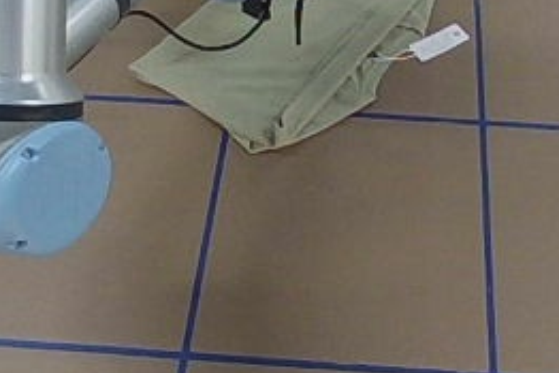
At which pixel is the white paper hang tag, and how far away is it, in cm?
(440, 41), 132.8 cm
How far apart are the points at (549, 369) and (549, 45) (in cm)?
55.9
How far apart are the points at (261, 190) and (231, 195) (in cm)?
4.4
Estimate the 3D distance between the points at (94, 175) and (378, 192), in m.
0.559
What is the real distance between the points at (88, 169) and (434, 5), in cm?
84.2
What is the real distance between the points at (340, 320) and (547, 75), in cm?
54.2
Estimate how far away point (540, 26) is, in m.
1.350
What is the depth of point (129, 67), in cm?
128.6
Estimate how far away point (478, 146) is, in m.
1.211
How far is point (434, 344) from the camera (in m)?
1.030
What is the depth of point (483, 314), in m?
1.055
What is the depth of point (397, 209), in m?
1.146
